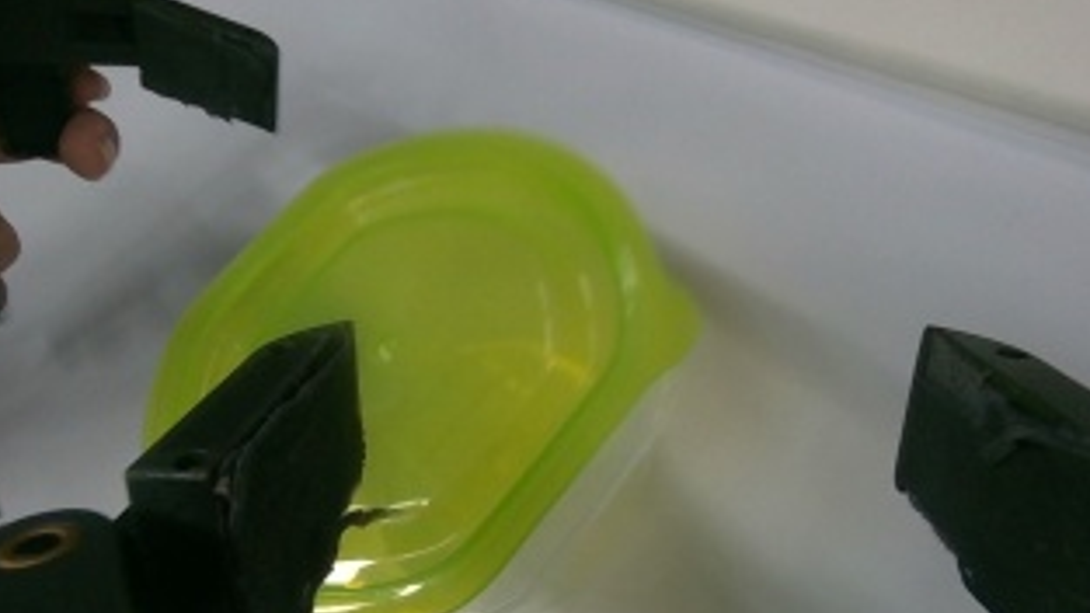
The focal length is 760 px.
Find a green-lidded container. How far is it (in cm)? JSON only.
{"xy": [461, 242], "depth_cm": 15.4}
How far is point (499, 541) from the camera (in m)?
0.11
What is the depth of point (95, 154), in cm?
20.4
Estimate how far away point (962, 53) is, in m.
0.19
